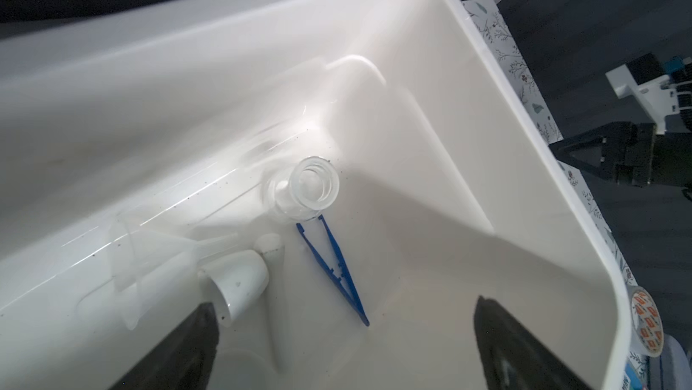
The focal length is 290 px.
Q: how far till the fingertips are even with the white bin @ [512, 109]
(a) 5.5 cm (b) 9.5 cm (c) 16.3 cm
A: (b)
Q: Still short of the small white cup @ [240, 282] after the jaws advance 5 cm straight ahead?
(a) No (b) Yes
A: (b)
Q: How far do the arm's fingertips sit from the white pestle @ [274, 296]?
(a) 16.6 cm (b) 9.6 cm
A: (a)
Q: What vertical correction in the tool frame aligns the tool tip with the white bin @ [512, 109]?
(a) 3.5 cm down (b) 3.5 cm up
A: (b)
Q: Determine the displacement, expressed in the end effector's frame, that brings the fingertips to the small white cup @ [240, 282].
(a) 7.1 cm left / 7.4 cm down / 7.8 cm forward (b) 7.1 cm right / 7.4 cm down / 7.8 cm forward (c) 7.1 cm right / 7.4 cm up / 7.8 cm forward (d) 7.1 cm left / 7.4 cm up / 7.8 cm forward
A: (a)
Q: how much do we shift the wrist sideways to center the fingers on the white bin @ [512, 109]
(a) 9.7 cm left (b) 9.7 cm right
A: (b)
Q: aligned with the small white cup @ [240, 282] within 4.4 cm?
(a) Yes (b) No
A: (b)
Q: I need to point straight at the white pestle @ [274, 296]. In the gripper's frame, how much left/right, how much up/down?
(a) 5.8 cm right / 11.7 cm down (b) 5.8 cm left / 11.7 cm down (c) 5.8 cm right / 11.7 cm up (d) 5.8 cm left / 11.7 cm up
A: (b)
